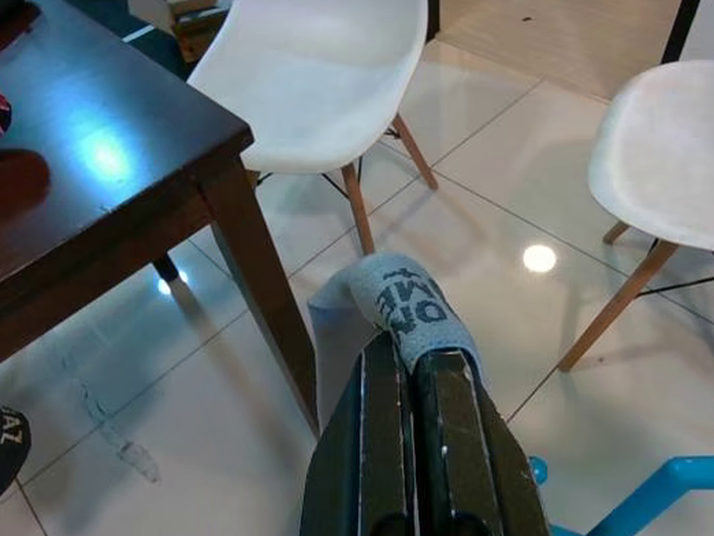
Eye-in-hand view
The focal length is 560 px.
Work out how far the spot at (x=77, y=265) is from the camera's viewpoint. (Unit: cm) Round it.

Maybe 40 centimetres.

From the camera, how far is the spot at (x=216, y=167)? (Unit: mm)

That's 441 millimetres.

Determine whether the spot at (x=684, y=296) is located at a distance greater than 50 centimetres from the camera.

yes

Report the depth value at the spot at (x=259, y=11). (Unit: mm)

Roughly 1086 millimetres from the viewpoint.

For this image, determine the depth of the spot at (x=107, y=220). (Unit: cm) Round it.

The depth is 40 centimetres.

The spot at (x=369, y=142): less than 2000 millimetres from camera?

yes

